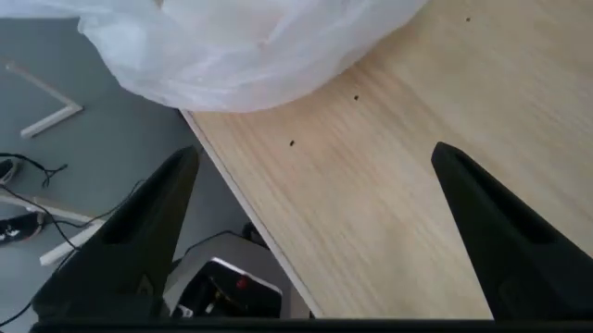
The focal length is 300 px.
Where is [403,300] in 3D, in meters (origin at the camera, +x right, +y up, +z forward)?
(0.059, -0.074, 0.166)

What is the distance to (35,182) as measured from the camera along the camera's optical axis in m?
1.18

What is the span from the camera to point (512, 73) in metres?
0.21

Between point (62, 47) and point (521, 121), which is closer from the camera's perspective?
point (521, 121)

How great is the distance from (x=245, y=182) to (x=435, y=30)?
18.7cm

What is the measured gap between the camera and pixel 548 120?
0.20m

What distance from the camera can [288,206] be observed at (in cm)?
18.8

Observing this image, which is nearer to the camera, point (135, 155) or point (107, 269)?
point (107, 269)

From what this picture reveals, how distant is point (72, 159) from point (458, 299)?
4.731 ft

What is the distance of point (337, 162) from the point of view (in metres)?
0.20

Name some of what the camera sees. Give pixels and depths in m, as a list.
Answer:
- bag (242, 55): 0.173 m

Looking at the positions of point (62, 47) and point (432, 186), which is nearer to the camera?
point (432, 186)

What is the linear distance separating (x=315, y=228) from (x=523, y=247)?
0.12 metres

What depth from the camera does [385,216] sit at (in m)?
0.18

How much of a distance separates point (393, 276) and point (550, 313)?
10.9cm

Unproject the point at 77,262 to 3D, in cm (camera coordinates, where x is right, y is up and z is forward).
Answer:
(-5.1, -2.2, 6.9)

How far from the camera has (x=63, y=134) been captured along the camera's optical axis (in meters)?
1.25

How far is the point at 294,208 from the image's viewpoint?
0.19m
